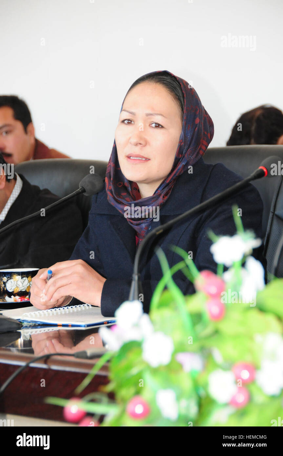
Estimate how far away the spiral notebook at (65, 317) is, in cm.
219.3
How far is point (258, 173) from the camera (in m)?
2.06
